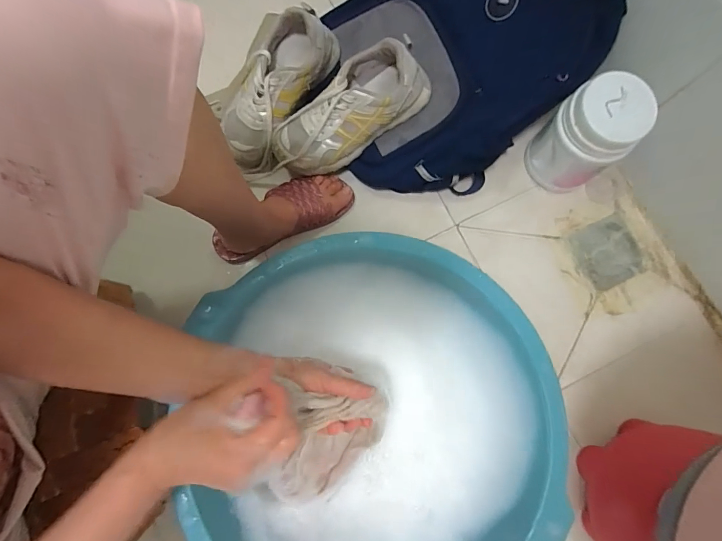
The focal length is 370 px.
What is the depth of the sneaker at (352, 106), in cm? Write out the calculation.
Opposite edges: (277, 165), (417, 62)
Actual size across the line of sight ≈ 25.9 cm
Size in pixels = √((417 − 277)² + (165 − 62)²) = 174 px
Depth = focal length × actual size / size in pixels = 370 × 25.9 / 174 = 55.1 cm
